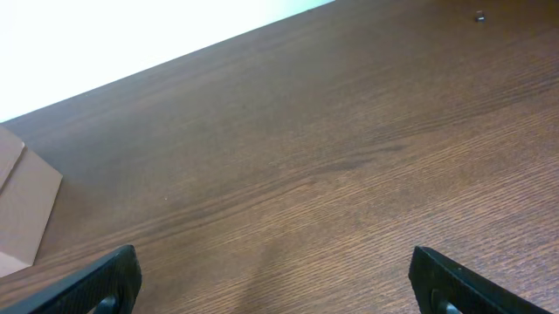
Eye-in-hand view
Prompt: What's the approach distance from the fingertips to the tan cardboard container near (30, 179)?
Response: 20.9cm

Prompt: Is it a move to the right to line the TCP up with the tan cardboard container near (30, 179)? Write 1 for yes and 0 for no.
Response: 0

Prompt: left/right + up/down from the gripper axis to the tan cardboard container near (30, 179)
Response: 28.6cm left / 8.8cm down

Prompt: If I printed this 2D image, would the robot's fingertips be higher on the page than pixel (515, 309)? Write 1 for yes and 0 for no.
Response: 1

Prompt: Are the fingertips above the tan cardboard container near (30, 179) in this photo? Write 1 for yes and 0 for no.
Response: 0

